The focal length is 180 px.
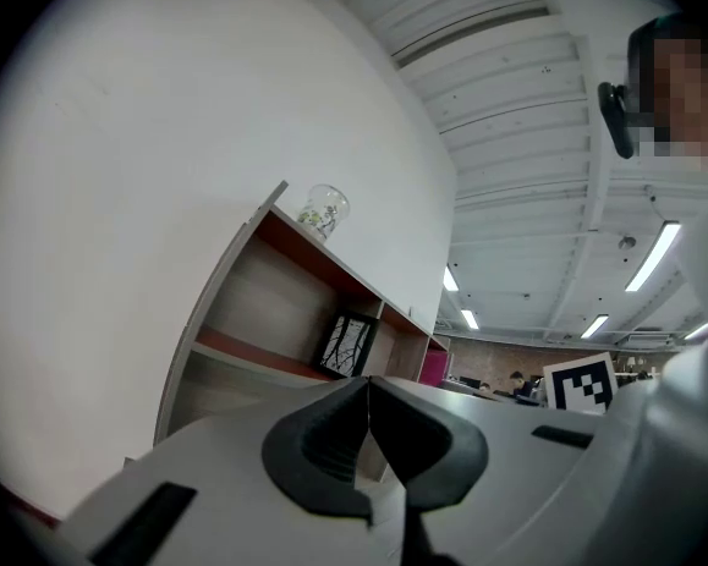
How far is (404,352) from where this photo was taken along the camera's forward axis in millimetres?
639

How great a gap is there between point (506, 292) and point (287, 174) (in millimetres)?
3913

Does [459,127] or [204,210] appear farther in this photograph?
[459,127]

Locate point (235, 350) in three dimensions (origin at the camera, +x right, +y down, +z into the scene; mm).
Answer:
(-185, 102, 252)

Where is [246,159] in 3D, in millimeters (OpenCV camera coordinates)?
(-236, -269, 334)

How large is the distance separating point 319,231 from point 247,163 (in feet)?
0.776

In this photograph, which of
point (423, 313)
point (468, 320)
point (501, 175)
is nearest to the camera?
point (423, 313)

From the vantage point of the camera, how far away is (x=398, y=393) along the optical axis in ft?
0.268

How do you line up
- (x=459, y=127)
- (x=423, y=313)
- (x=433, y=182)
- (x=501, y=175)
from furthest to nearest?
(x=501, y=175)
(x=459, y=127)
(x=433, y=182)
(x=423, y=313)

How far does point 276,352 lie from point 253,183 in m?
0.371

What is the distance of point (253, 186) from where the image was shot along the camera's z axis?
1.152 ft

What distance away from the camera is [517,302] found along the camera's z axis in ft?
9.654

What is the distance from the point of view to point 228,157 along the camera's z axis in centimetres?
30.6

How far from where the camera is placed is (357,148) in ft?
1.849

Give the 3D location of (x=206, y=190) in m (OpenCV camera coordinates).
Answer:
(-0.286, -0.180, 0.287)

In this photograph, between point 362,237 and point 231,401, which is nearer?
point 231,401

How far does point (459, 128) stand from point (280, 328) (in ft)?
6.241

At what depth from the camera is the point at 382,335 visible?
62.8cm

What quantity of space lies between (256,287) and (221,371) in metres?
0.179

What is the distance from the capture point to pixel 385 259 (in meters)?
0.655

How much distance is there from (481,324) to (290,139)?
5.880 metres

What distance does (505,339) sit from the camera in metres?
4.171

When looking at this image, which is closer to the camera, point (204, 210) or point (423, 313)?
point (204, 210)
